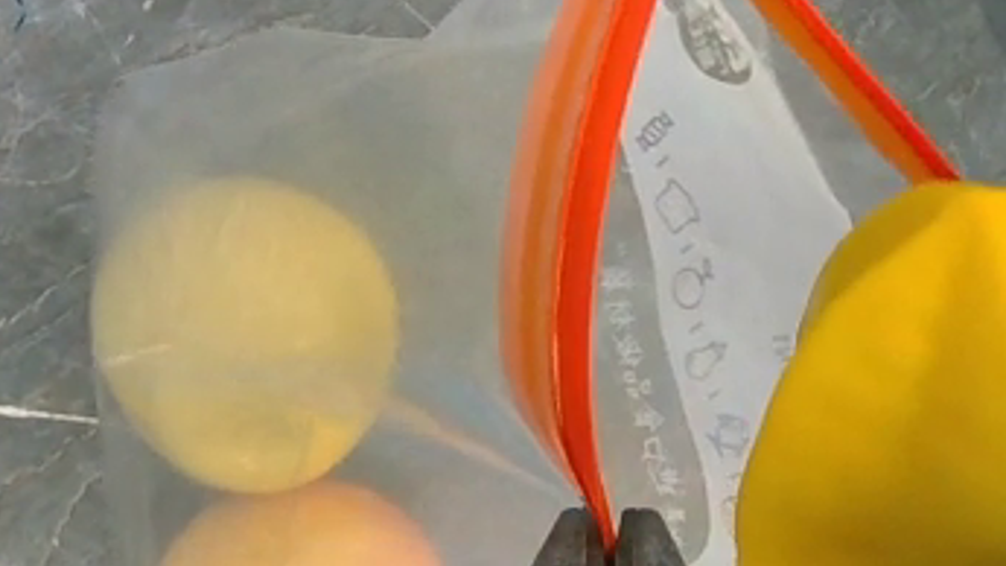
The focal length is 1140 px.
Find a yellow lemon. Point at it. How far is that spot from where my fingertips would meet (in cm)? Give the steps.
Where the fingertips would meet: pixel (609, 524), depth ≈ 14.9 cm
Yellow lemon: pixel (243, 304), depth ≈ 34.2 cm
Ahead = object depth - fingertip depth = 34.2 - 14.9 = 19.3 cm
Right of the fingertips ≈ -11.3 cm
Down from the fingertips ≈ -4.1 cm
Straight-line distance = √(ahead² + right² + down²) = √(19.3² + (-11.3)² + (-4.1)²) = 22.7 cm
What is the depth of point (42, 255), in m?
0.329
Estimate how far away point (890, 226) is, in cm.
15.2
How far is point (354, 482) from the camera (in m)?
0.351
